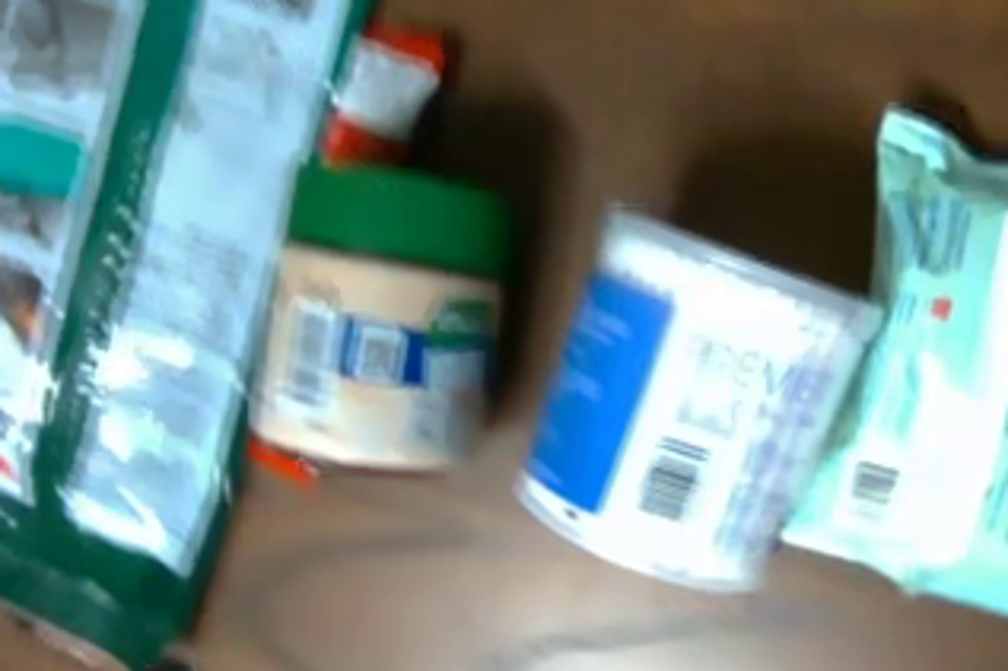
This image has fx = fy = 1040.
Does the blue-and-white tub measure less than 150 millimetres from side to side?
Yes.
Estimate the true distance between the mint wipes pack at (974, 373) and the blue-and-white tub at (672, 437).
86 millimetres.
